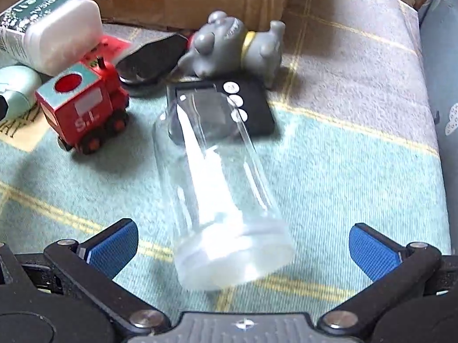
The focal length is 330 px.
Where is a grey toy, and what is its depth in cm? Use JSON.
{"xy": [223, 47], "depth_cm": 22.4}
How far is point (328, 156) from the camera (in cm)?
21.6
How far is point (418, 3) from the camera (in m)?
1.106
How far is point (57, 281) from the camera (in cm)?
7.9
